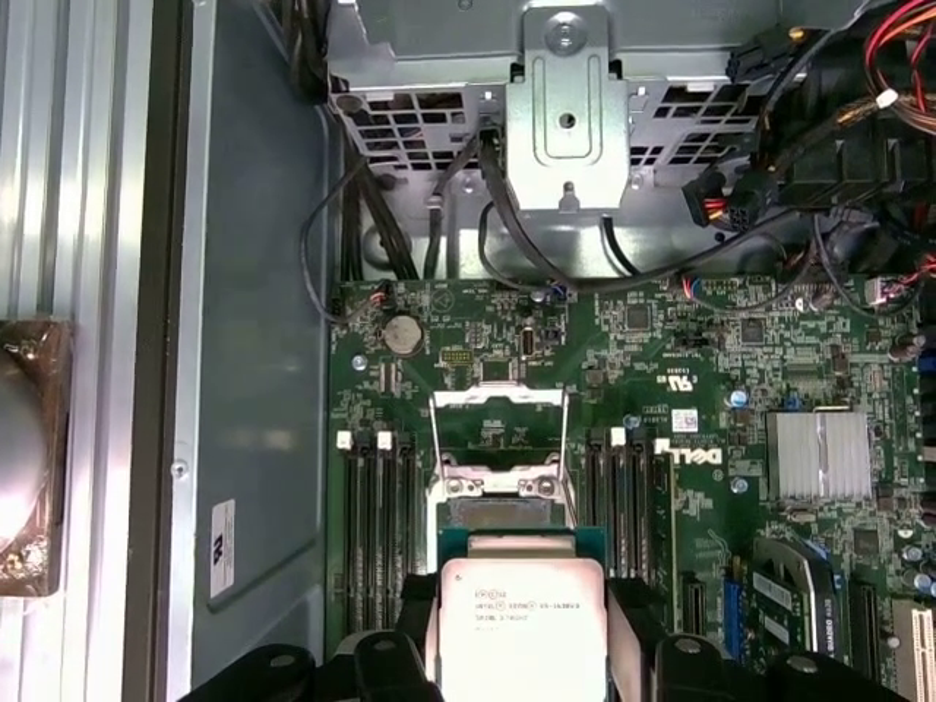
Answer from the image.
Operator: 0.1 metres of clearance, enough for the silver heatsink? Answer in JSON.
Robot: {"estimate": true}
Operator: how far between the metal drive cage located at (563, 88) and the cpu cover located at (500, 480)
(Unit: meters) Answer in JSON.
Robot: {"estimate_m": 0.181}
